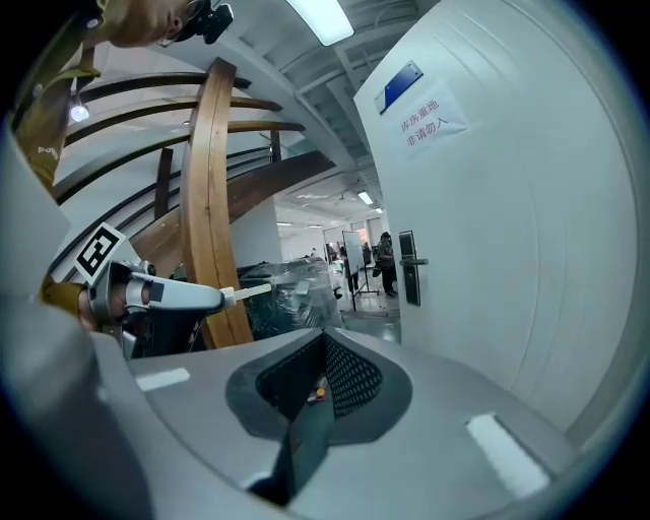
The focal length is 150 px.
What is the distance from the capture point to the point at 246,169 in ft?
7.574

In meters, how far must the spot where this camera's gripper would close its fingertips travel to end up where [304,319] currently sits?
0.999

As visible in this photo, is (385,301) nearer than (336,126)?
No

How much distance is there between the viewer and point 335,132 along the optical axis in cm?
155.2

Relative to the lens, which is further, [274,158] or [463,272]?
[274,158]

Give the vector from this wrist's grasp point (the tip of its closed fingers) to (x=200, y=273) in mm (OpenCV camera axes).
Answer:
(-398, 2, 308)

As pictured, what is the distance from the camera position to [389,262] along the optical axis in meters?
3.169

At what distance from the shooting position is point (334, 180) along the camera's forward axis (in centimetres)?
268.1

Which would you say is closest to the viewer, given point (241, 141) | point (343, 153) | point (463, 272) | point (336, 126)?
point (463, 272)

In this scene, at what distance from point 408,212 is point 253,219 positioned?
221.9 centimetres

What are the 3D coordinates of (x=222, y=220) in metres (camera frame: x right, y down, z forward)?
(-0.382, -0.133, 0.501)

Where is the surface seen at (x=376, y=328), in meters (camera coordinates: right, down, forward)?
(0.714, 1.022, 2.008)

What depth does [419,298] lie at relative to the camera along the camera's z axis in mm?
608

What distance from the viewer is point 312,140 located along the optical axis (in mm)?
1456

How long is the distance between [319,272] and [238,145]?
8.907 feet

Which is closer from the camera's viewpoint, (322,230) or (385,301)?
(385,301)

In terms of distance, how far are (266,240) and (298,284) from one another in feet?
5.509

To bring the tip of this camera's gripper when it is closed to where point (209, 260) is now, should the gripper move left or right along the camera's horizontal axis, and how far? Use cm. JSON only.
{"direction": "left", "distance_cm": 38.6}

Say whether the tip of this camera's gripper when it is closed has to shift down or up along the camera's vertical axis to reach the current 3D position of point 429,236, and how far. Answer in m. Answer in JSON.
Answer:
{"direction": "up", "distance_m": 0.134}

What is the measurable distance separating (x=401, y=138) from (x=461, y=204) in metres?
0.377

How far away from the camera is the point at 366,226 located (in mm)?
5188

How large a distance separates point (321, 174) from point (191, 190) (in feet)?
7.414

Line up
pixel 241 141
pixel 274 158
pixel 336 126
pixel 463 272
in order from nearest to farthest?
1. pixel 463 272
2. pixel 336 126
3. pixel 241 141
4. pixel 274 158

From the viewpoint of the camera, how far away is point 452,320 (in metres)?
0.470

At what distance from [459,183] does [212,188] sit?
860mm

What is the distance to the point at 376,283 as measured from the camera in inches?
175.42

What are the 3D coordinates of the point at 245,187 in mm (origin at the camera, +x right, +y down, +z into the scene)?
(-448, -386, 755)
